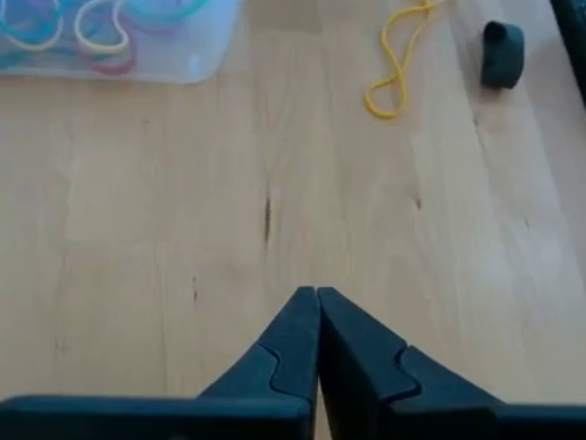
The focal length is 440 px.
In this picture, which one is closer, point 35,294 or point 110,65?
point 35,294

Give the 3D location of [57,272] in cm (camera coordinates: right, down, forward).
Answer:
(-10.7, 2.4, 19.0)

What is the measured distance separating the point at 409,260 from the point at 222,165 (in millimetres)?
111

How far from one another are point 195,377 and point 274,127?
0.137 meters

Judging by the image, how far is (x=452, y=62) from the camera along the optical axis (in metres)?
0.297

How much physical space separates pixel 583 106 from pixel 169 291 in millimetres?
303

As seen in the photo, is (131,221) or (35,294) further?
(131,221)

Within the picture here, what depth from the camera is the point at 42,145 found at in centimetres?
20.8

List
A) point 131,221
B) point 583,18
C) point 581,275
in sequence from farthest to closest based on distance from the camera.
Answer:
point 583,18 > point 581,275 > point 131,221

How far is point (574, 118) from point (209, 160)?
24.9 centimetres

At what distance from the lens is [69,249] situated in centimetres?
19.4

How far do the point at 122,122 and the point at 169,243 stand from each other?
2.75 inches

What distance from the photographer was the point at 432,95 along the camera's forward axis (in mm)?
283

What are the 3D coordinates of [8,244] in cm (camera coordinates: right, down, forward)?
(-12.9, 1.1, 18.8)

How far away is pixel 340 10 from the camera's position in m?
0.288

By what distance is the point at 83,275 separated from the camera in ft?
0.630

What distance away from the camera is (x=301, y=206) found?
23.3 cm

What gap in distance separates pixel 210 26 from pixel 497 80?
18.3 centimetres

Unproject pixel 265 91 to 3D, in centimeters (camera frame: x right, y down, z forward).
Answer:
(-1.6, -7.4, 25.2)

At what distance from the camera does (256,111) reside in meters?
0.246

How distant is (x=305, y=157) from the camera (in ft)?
0.798

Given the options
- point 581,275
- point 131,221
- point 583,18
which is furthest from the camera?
point 583,18

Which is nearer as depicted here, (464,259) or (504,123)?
(464,259)
